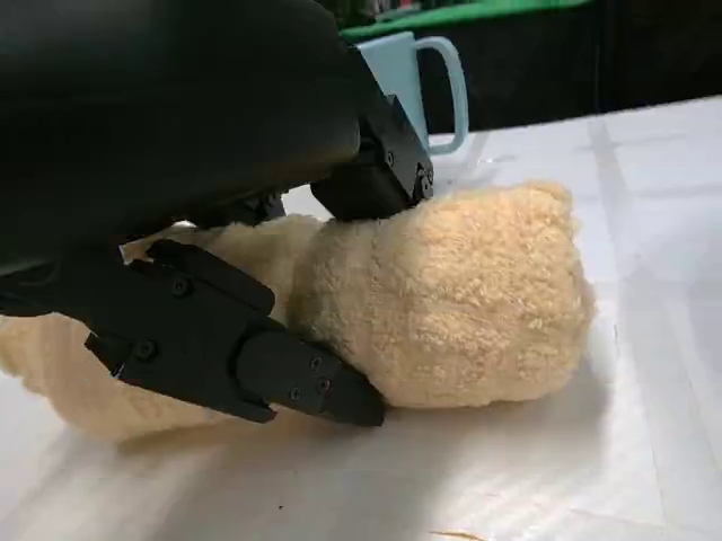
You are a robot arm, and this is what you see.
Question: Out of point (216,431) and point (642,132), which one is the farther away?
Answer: Point (642,132)

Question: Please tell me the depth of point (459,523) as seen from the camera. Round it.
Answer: 0.10 meters

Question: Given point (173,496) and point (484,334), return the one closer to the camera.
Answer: Point (484,334)

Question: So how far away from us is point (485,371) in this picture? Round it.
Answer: 0.11 meters

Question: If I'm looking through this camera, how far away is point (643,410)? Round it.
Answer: 0.11 meters

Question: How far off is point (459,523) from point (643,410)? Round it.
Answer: 0.06 meters

